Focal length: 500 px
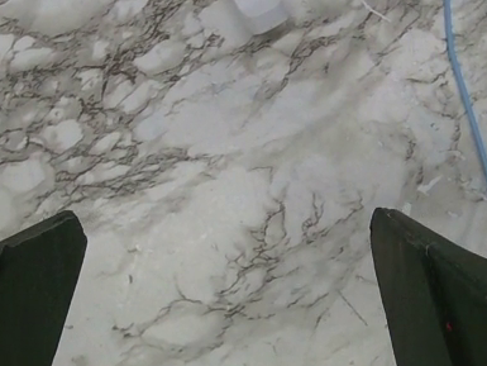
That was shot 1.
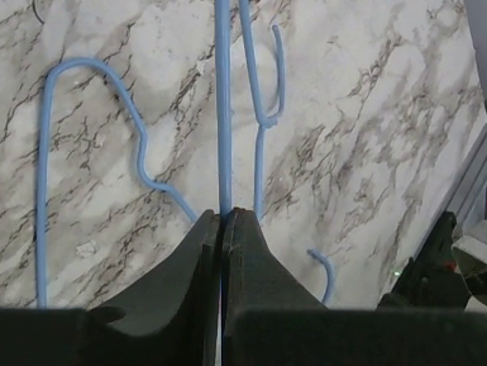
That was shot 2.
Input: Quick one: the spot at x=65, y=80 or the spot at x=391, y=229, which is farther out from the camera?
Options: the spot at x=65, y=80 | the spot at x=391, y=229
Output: the spot at x=391, y=229
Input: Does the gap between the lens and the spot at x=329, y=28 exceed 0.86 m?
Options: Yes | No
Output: No
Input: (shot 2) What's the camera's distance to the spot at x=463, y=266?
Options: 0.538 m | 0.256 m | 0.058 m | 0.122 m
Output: 0.256 m
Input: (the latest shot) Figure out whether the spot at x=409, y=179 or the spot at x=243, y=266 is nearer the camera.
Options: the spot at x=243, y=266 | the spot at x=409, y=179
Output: the spot at x=243, y=266
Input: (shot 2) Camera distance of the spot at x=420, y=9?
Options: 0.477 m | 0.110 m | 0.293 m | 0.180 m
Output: 0.477 m
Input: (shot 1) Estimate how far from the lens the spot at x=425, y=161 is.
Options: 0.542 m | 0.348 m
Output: 0.348 m
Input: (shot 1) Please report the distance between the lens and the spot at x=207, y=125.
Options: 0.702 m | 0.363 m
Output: 0.363 m
